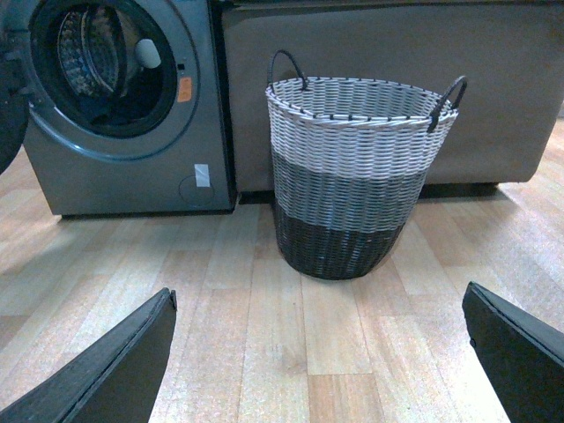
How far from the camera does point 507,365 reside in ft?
0.28

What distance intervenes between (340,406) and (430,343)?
0.24 m

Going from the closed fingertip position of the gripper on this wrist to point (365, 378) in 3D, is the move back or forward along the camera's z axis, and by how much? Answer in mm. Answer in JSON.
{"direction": "forward", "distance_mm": 542}

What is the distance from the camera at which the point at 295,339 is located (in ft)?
2.37

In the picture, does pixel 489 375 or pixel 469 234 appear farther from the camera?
pixel 469 234

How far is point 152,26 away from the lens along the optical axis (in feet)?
2.69

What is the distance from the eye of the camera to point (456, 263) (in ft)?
3.04

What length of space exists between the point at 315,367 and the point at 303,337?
76 mm

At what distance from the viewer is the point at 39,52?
2.770ft

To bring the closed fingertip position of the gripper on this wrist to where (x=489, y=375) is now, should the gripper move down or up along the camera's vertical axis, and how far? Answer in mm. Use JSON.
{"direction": "down", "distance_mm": 20}

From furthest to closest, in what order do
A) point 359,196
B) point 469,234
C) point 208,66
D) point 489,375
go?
point 469,234 → point 208,66 → point 359,196 → point 489,375

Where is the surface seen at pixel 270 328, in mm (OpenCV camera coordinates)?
(-26, 242, 754)

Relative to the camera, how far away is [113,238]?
104.7 centimetres

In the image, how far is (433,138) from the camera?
69.3cm

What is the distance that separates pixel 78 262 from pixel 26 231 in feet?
0.93

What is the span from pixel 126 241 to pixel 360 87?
78.9 cm

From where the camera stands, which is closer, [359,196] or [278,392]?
[278,392]

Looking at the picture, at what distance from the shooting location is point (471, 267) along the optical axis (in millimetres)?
909

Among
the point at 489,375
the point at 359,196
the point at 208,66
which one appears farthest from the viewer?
the point at 208,66

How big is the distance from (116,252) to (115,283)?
0.13 metres

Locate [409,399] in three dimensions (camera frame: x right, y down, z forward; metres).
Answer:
(0.219, 0.317, 0.600)

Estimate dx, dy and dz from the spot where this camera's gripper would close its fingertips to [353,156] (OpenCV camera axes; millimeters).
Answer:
(132, -139, 587)

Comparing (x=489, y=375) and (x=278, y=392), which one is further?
(x=278, y=392)

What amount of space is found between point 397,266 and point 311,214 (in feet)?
1.00

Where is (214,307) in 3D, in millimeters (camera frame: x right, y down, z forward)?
(-156, 213, 808)

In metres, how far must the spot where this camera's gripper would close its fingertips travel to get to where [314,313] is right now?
0.72

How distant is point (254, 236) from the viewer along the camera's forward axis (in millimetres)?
1044
